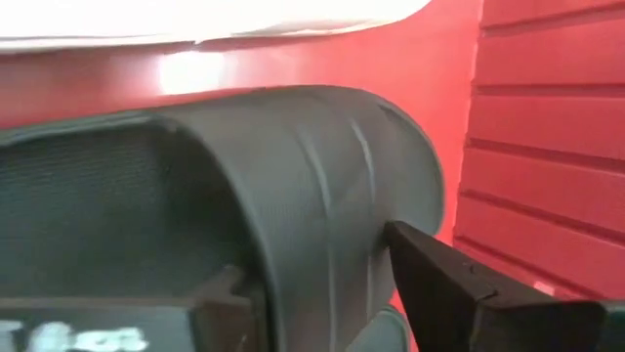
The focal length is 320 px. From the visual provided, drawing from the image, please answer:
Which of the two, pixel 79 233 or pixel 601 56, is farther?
pixel 601 56

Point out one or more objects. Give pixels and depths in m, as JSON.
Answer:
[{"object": "pink slide", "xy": [293, 68], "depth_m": 0.131}]

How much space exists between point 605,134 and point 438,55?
0.283 feet

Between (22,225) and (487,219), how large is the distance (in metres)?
0.22

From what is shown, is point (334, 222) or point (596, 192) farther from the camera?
point (596, 192)

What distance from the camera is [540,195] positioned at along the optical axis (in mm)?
171

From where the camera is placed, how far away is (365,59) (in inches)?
5.82

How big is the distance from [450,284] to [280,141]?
5.3 cm

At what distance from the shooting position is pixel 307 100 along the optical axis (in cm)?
10.0

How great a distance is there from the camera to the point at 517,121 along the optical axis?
176mm

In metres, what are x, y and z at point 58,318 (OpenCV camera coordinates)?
(-0.029, 0.016, 0.035)

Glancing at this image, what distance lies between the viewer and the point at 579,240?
0.16 metres

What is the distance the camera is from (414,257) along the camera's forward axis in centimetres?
8.4

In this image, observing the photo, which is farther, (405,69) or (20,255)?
(405,69)

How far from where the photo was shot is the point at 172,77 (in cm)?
10.8

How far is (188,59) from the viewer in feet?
0.36

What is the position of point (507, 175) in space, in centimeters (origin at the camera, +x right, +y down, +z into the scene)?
(11.4, -0.1, 18.4)

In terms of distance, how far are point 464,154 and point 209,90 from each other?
163 millimetres
